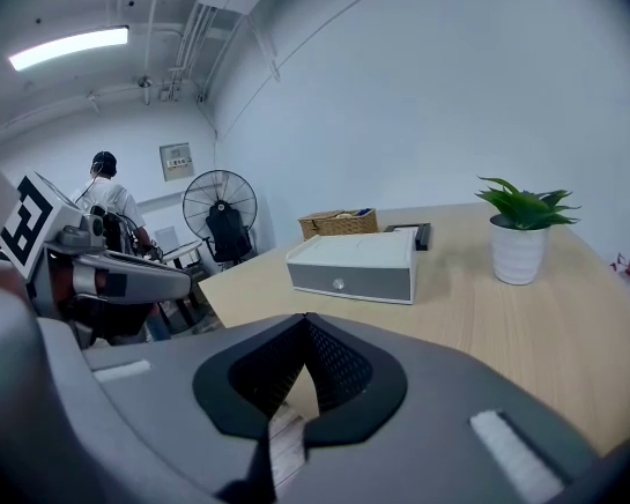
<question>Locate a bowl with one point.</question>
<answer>can't see any bowl</answer>
